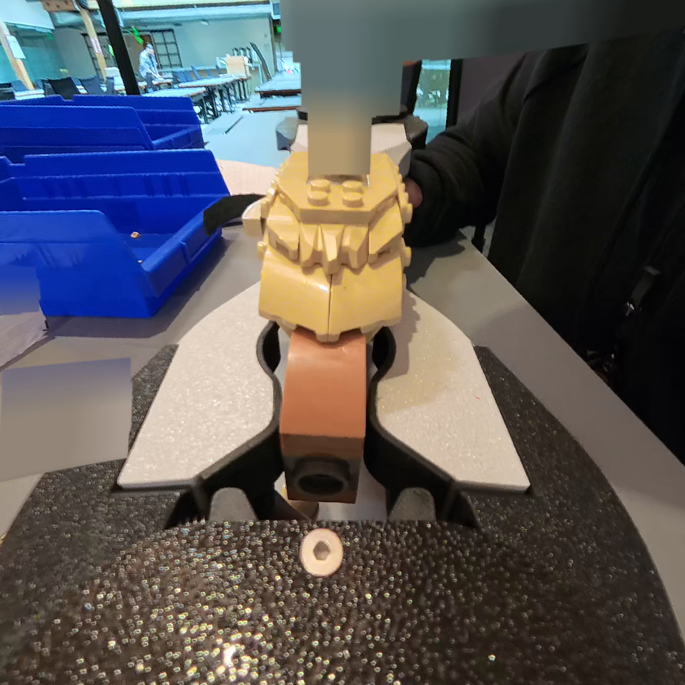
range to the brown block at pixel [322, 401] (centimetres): 8
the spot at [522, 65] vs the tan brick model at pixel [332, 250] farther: spot at [522, 65]
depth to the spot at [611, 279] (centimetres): 25
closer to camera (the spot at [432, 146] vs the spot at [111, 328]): spot at [111, 328]
